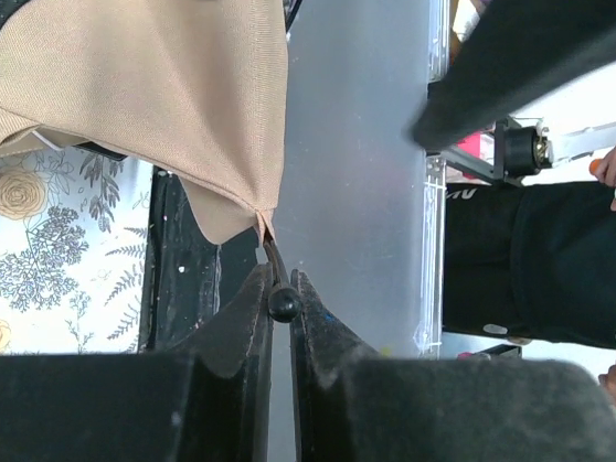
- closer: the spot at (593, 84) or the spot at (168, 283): the spot at (168, 283)
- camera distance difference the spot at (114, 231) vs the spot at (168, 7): 14.9 cm
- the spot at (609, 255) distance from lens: 86.1 cm
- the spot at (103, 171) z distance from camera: 35.8 cm
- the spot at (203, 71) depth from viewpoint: 21.3 cm
